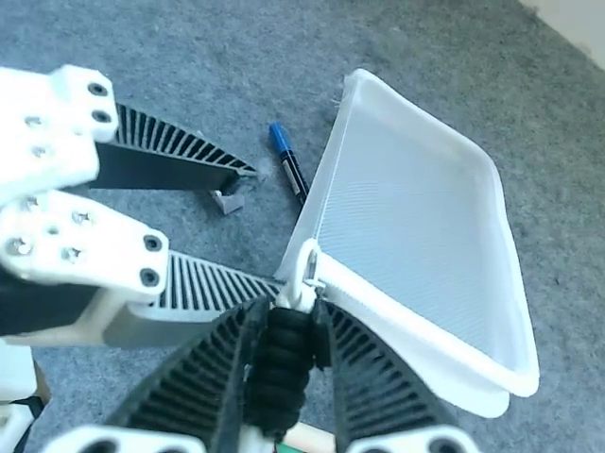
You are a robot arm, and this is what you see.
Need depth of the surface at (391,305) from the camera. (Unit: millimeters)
165

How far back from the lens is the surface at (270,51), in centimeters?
35.7

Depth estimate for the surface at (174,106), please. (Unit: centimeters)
31.9

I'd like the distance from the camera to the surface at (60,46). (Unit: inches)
12.9

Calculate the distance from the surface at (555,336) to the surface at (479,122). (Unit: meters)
0.176

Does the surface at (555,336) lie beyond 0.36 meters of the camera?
Nope

